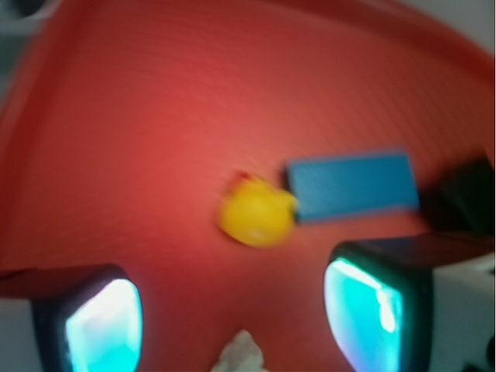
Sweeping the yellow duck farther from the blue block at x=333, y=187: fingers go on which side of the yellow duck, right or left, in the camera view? Right
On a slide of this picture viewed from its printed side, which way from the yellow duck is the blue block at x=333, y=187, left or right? Right
